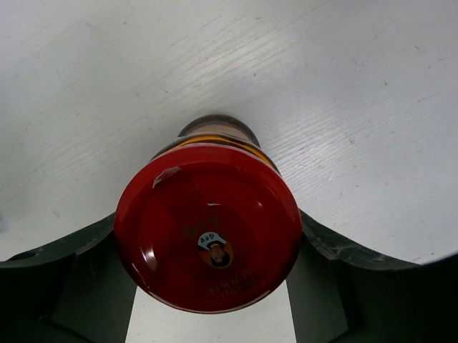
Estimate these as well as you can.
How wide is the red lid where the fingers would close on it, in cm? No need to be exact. 7 centimeters
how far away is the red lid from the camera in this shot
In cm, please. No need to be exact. 10 centimeters
